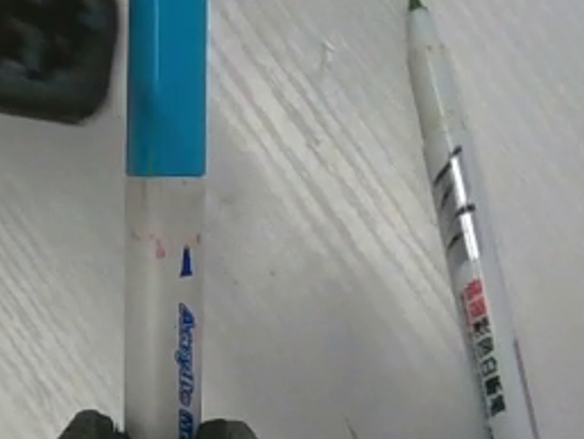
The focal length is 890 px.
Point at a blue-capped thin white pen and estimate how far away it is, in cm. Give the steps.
Pixel: (164, 243)
Edges: (126, 345), (201, 346)
Size in the image = √((201 − 126)² + (346 − 345)²) = 75 px
Physical size ≈ 1.2 cm
Distance from the camera = focal length × physical size / size in the image = 890 × 1.2 / 75 = 14.2 cm
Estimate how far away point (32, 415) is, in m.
0.220
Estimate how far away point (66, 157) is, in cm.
21.7
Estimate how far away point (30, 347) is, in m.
0.220
